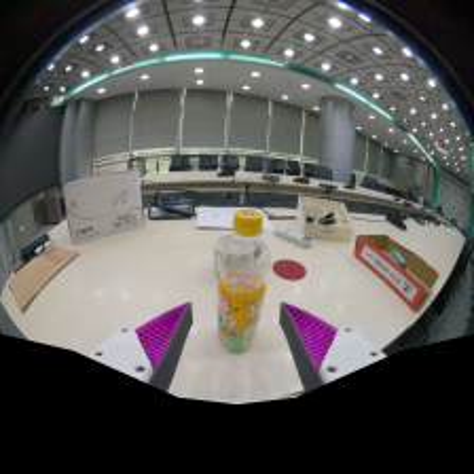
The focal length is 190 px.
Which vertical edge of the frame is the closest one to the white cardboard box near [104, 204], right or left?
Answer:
left
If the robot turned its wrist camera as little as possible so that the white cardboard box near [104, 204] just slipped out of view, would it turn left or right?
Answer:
right
